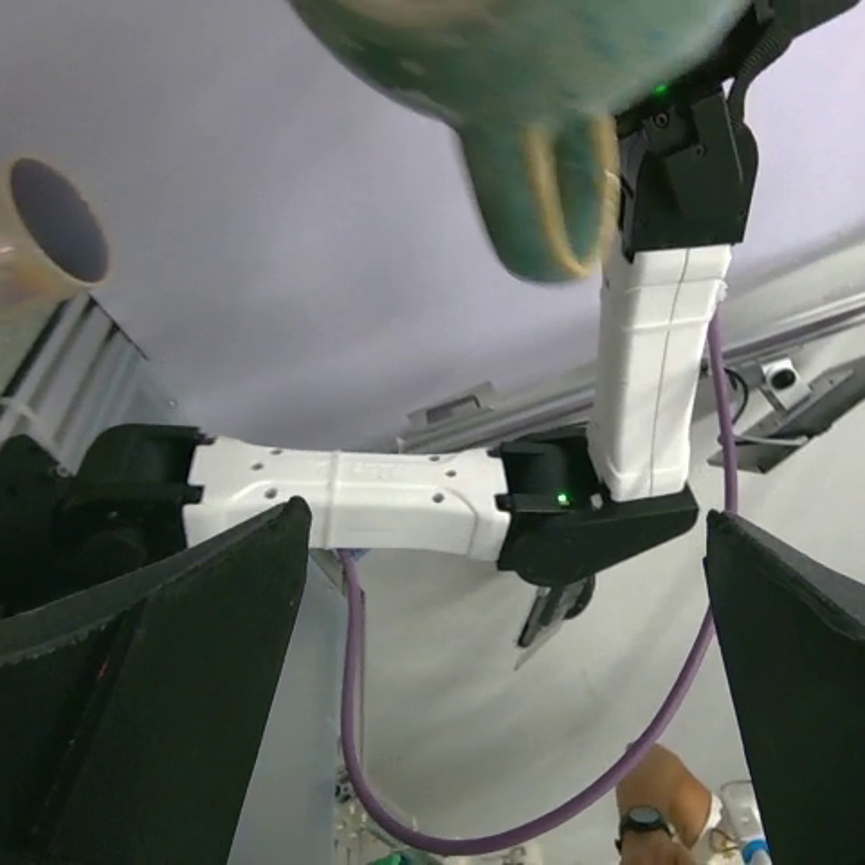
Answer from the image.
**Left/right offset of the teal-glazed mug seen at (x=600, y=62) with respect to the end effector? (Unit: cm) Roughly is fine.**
Right 2 centimeters

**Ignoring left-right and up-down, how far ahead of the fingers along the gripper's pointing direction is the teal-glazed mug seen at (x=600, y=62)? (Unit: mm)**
~71 millimeters

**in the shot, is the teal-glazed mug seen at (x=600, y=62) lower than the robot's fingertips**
No

